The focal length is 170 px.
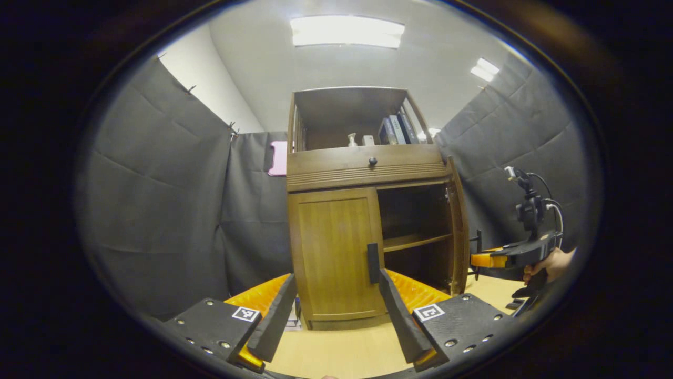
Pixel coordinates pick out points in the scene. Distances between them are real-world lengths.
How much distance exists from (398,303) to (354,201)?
46.7cm

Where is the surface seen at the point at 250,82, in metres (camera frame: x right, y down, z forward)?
(-1.296, -1.903, 1.793)

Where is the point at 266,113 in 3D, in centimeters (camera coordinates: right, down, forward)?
(-126.1, -164.4, 259.7)

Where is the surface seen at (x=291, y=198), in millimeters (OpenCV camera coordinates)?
(-148, 21, 552)

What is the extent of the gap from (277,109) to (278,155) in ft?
6.257

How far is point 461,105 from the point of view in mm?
2081

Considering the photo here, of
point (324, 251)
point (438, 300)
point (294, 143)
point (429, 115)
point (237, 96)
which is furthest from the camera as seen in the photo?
point (429, 115)

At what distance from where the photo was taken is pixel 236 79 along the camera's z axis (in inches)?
64.24

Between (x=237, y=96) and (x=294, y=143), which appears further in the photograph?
(x=237, y=96)

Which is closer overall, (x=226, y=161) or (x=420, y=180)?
(x=420, y=180)

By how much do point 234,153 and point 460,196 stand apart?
1.531 metres

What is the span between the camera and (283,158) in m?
1.272

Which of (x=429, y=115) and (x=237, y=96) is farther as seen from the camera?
(x=429, y=115)

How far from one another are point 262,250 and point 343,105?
3.879 ft

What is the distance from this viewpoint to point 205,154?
0.895m

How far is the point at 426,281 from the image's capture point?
25.66 inches

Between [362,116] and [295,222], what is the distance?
856 mm

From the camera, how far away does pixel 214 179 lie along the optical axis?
37.98 inches

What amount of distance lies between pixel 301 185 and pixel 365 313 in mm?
590

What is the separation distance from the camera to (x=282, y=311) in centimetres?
9.1

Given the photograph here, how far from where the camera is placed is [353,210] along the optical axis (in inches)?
21.29

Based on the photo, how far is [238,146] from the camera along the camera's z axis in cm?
124.9

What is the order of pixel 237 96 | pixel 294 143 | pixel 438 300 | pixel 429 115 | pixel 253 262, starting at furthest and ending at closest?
pixel 429 115 > pixel 237 96 > pixel 253 262 > pixel 294 143 > pixel 438 300
